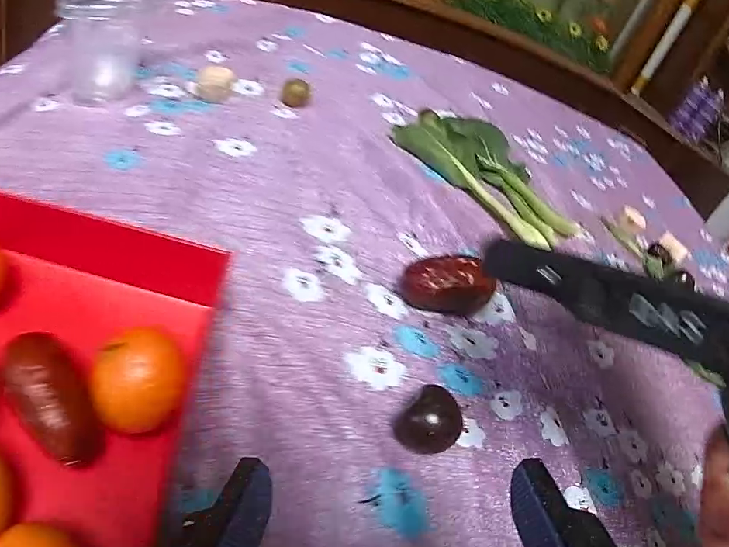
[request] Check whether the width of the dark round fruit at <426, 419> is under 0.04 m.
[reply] yes
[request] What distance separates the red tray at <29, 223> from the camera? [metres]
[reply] 0.15 m
